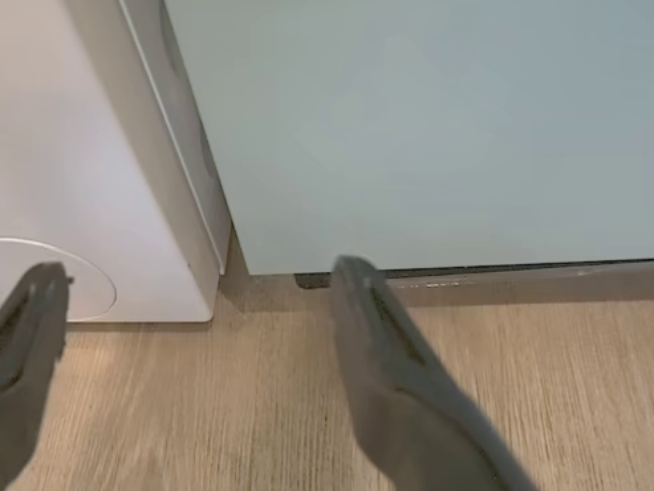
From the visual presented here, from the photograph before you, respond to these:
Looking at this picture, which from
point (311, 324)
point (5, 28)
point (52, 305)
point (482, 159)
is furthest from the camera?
point (311, 324)

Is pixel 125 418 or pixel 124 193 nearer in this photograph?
pixel 124 193

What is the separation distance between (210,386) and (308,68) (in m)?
0.27

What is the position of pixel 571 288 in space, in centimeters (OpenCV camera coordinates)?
(16.2, 2.8, 48.7)

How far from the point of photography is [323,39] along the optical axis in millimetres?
257

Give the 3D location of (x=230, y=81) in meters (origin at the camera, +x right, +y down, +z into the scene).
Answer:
(-0.041, -0.069, 0.272)

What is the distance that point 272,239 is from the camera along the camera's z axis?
0.37 m

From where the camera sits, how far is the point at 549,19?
256mm

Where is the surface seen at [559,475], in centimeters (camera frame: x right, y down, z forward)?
(12.9, 13.0, 41.8)

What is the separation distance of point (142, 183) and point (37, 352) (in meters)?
0.25

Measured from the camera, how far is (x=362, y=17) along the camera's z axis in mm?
249

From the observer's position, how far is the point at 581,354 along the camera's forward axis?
46.0 cm

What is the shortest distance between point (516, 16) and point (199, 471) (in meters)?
0.33

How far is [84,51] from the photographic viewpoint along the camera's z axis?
24.9 cm

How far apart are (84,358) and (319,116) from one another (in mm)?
297

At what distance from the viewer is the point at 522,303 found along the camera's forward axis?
482 mm

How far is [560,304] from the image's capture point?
1.576 feet

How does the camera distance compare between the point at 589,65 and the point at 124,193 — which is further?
the point at 124,193

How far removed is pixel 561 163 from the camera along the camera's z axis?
0.33 meters

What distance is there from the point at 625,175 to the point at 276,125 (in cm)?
16.6

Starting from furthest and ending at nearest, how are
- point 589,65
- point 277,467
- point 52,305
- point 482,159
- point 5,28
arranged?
point 277,467, point 482,159, point 589,65, point 5,28, point 52,305

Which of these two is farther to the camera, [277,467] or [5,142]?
[277,467]

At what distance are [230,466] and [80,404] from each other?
0.12 m
